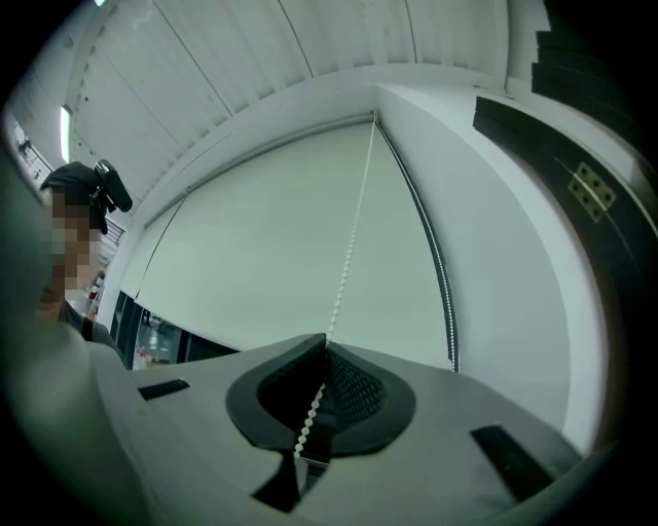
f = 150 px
Depth to point (380, 254), please. In millimeters, please.
338 millimeters.
Tell me how far into the scene point (195, 295) sits, measured from the camera. In millimeters, please.
456 millimeters.
How far from the camera would you say point (459, 257) is? In millimeters, please.
242 millimeters.
Estimate the camera's range to point (341, 312). In millimeters, please.
306 millimeters.
Could you estimate how far point (416, 219) is from the camera? In millimeters, please.
351 millimeters.
nearer the camera? point (332, 256) or point (338, 184)
Point (332, 256).
